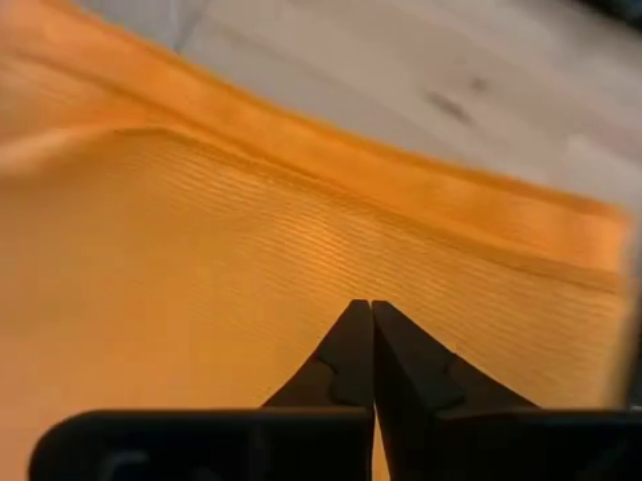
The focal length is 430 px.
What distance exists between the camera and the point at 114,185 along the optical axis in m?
0.21

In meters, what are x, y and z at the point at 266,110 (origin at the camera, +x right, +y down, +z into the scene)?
(-0.026, -0.064, 0.213)

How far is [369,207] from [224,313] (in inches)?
3.38

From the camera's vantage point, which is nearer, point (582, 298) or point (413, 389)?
point (413, 389)

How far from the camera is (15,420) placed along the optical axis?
21.1 centimetres

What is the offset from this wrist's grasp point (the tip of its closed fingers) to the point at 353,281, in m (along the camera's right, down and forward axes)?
(0.001, 0.000, 0.098)

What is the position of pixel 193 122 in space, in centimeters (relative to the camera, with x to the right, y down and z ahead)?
(-6.0, -5.6, 20.7)

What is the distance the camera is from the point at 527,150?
0.22m

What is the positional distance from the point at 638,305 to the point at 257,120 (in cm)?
21.2

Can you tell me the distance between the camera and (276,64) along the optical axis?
8.98 inches

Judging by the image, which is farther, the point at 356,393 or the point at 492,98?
the point at 492,98

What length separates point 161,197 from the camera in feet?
0.69

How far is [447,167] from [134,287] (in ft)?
0.54

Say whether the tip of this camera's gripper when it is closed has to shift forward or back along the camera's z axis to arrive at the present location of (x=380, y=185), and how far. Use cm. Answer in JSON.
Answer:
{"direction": "forward", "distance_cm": 9.9}

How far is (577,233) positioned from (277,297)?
0.15 metres

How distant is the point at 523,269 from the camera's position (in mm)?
201

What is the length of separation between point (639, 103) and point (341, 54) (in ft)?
0.53

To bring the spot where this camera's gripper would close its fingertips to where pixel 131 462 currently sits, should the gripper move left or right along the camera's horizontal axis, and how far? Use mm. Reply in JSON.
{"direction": "left", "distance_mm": 30}

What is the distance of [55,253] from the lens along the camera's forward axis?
0.21 meters

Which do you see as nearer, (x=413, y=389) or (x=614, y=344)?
(x=413, y=389)

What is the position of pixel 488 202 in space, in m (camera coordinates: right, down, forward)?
(0.082, -0.018, 0.208)

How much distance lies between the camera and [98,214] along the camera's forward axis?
0.21 m

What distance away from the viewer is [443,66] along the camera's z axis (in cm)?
22.6

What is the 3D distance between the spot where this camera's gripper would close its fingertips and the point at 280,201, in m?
0.11

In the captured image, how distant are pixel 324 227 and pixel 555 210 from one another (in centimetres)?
11.4
